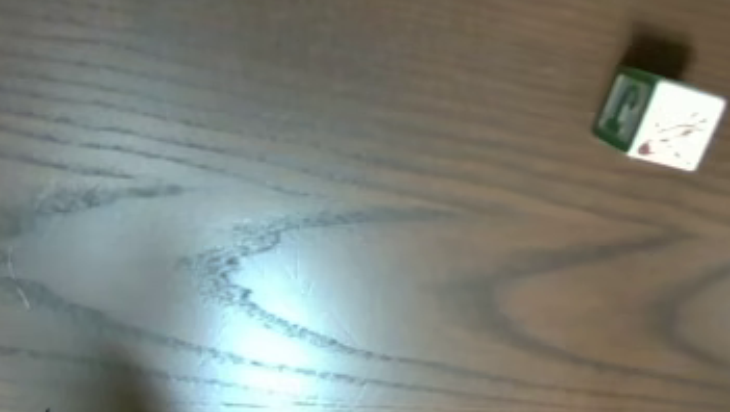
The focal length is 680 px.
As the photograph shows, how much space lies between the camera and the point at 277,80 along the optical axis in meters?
0.246

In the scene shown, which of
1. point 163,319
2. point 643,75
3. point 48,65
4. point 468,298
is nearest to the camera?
point 48,65

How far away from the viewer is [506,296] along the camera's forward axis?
0.979ft

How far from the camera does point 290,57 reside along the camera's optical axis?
24.4cm

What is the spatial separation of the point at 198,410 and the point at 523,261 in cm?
15.5

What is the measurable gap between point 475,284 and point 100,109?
16.5 centimetres

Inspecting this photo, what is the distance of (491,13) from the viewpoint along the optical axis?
0.252m

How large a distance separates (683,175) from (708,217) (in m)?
0.027

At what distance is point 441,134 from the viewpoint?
0.869ft

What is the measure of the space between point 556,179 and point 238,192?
0.428ft

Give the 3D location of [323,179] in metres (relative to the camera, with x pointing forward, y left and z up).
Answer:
(0.263, 0.016, 0.010)

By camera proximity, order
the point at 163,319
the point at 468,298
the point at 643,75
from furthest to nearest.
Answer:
the point at 468,298, the point at 163,319, the point at 643,75

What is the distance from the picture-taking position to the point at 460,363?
12.10 inches

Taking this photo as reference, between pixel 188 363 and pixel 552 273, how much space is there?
0.162m

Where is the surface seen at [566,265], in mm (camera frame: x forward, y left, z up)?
(298, -89, -26)

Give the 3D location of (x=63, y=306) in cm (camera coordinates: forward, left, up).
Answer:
(26.2, 11.7, -3.9)

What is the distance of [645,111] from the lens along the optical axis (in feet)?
0.809

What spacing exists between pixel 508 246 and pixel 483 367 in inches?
2.42

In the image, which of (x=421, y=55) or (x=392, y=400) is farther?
(x=392, y=400)

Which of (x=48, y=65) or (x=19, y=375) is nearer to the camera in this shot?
(x=48, y=65)

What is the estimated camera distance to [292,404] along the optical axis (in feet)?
0.978

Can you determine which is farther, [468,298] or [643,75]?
[468,298]

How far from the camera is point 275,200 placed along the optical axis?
262 mm
